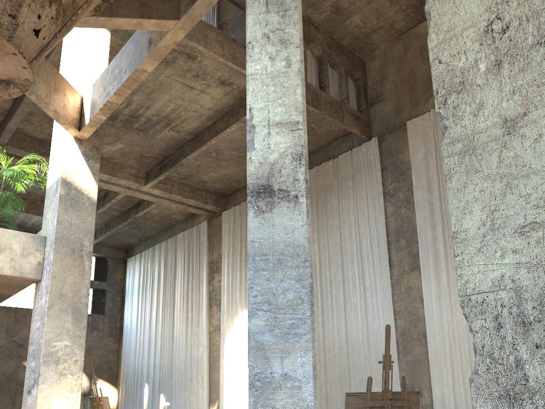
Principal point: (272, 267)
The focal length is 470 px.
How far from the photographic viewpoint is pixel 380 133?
45.2ft

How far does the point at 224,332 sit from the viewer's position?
1774cm

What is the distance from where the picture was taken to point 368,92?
567 inches

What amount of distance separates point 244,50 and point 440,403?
9.46 meters

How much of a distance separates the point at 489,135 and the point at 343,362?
11.5 metres

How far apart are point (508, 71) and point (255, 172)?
133 cm

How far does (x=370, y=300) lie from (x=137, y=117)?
852cm

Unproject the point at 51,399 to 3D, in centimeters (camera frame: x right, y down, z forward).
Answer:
(-317, 188, 670)

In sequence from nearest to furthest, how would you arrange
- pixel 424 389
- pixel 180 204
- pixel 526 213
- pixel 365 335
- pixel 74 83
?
pixel 526 213
pixel 74 83
pixel 424 389
pixel 365 335
pixel 180 204

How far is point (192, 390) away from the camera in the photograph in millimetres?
18658

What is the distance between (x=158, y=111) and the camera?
13.3 m

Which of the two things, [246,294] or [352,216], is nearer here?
[352,216]

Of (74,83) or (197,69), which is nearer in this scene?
(74,83)

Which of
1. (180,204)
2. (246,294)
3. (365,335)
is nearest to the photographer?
(365,335)

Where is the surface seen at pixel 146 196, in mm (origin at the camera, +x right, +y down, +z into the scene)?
(-4795, -2712, 17742)

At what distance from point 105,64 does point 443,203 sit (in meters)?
8.21

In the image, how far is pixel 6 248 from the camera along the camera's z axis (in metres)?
7.07

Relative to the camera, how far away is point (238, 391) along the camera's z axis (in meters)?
16.5

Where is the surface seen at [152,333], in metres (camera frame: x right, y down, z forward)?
(-5.64, 3.09, 21.97)

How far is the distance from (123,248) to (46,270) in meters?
19.2

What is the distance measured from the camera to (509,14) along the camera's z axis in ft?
7.63

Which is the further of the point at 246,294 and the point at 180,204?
the point at 180,204

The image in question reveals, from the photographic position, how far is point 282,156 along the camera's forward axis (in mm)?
2469
